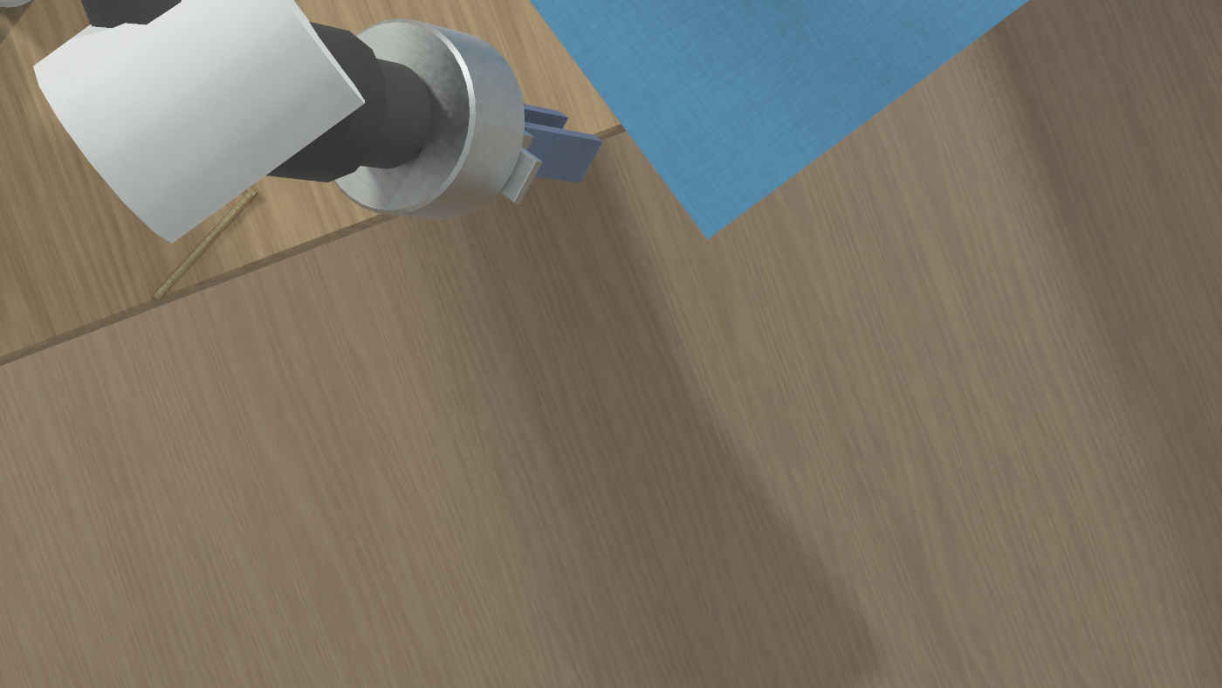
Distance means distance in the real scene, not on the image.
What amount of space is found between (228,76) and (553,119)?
274 millimetres

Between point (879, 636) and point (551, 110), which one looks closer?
point (551, 110)

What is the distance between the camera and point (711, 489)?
1.736 metres

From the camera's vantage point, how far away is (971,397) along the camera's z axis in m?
1.736

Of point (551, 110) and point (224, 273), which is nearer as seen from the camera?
point (551, 110)

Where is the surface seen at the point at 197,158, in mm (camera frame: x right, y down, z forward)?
(-143, -64, 626)

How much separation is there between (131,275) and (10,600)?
84.8 centimetres

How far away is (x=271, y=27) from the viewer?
2.020ft

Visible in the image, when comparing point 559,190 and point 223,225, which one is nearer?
point 223,225

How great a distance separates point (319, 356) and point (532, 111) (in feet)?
3.033

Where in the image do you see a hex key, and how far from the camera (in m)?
(205,242), 0.996 m

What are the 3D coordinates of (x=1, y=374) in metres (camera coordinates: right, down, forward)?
(-0.584, 0.030, 1.736)

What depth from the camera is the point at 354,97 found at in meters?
0.645

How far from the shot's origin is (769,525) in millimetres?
1737

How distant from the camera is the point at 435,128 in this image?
743mm

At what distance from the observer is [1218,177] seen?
5.692 ft

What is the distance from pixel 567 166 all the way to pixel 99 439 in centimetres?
101.0

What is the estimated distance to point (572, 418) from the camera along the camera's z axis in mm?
1736
